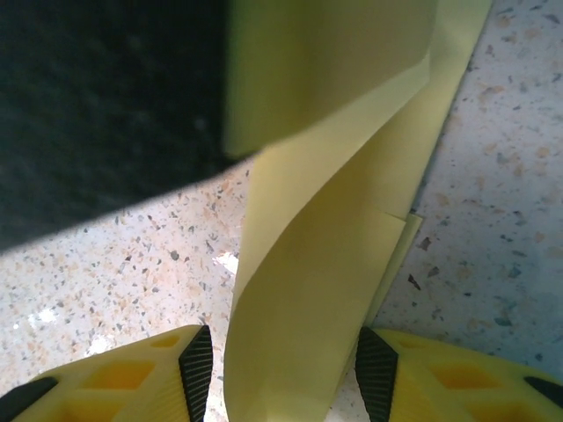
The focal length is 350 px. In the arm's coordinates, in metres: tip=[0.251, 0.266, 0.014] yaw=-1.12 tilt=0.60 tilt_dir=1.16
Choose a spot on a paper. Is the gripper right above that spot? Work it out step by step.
Paper: pixel (325, 256)
Spot straight below the gripper: (294, 336)
Gap right in the picture ≈ 0.010 m
Gap up in the picture ≈ 0.023 m
Picture right, in the arm's axes = (cos(yaw), sin(yaw)) = (cos(-1.12), sin(-1.12)) = (0.436, -0.900)
Picture up, in the arm's axes = (-sin(yaw), cos(yaw)) = (0.900, 0.436)
Move = gap right · picture right + gap up · picture up = 0.010 · (0.436, -0.900) + 0.023 · (0.900, 0.436) = (0.025, 0.001) m
Goal = tip + move = (0.251, 0.266) + (0.025, 0.001) = (0.276, 0.267) m
Length of the move = √(0.025² + 0.001²) = 0.025 m
Lined up (within 0.02 m)? 0.025 ≥ 0.02, so no
